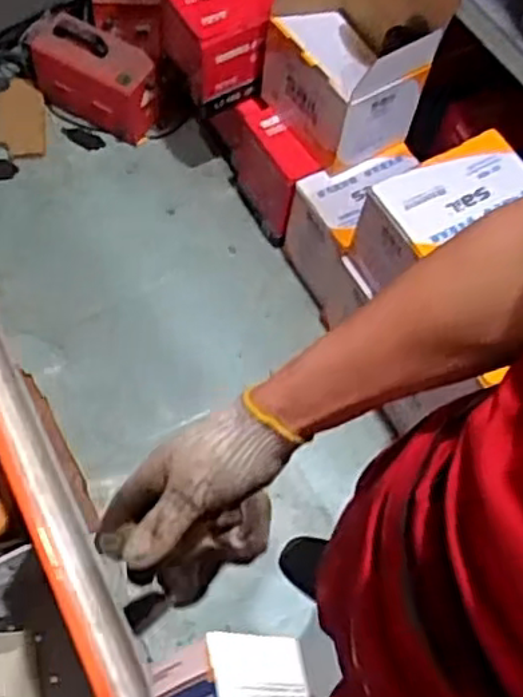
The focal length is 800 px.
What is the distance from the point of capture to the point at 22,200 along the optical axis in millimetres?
1775

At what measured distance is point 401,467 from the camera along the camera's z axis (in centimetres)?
59.5

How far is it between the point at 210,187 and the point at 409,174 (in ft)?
1.96

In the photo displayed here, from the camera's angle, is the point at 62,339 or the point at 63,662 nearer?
the point at 63,662

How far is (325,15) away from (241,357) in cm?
71.2

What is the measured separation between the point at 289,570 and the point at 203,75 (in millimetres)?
985

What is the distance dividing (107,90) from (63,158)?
0.19 m

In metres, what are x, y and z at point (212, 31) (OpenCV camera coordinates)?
(-0.100, -0.620, 1.550)

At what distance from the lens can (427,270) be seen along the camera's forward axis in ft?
1.83

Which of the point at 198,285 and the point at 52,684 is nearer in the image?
the point at 52,684

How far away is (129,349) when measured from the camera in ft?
5.62

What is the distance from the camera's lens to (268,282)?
5.959ft

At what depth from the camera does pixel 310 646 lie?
1424 millimetres

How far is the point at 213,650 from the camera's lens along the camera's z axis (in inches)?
16.94

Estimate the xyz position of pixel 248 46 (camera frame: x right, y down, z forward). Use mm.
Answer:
(-31, -604, 1594)

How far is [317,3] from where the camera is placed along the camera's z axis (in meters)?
1.55

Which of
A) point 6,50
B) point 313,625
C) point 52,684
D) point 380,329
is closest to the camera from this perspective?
point 380,329

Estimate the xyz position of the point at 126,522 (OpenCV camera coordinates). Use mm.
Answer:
(-109, 138, 628)

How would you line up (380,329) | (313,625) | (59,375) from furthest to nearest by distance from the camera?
(59,375), (313,625), (380,329)

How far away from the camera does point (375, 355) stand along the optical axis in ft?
1.87

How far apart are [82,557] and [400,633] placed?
23.2 cm

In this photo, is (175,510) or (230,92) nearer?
(175,510)

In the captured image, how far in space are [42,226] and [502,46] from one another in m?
0.98
